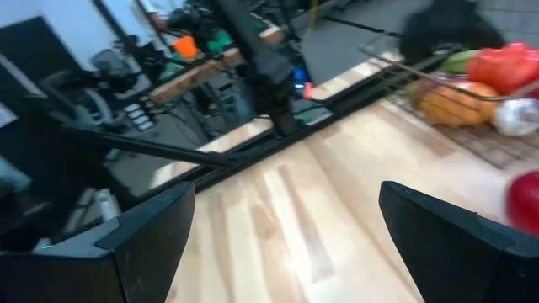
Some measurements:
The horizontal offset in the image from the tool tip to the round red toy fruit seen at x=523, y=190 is 0.220 m right.
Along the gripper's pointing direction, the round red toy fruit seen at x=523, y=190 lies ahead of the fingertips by 0.121 m.
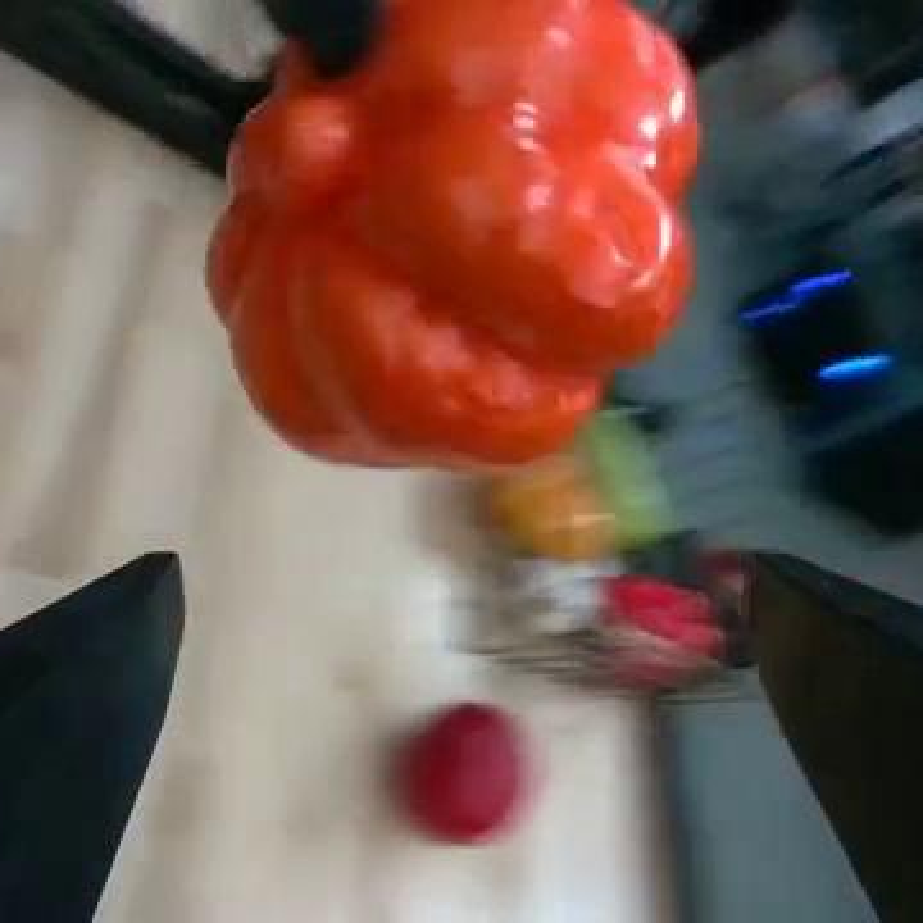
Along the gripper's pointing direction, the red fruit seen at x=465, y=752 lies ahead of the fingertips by 0.233 m.
